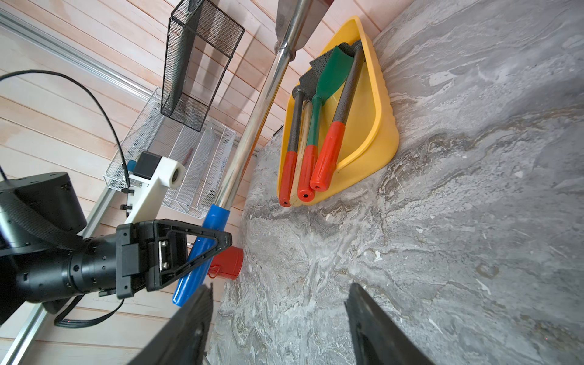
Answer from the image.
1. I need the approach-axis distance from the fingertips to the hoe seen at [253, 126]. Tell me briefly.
20 cm from the fingertips.
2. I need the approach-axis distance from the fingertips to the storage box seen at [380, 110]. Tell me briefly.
21 cm from the fingertips.
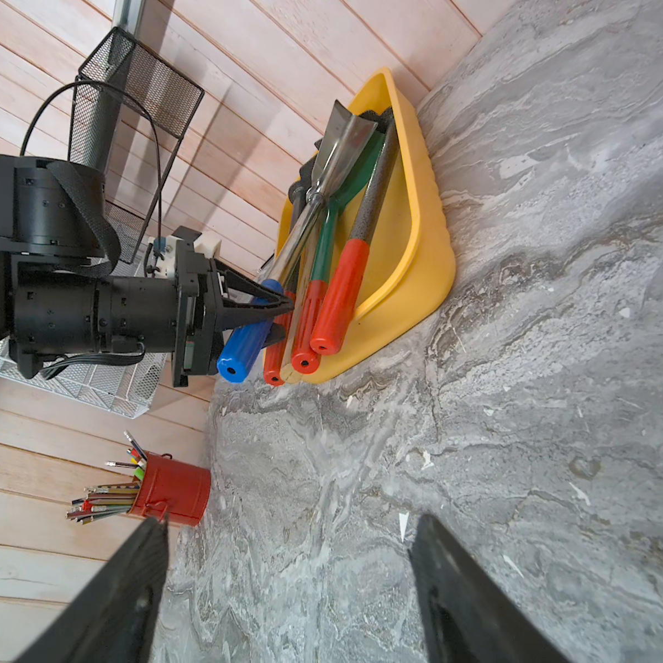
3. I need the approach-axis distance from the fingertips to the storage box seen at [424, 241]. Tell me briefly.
24 cm from the fingertips.
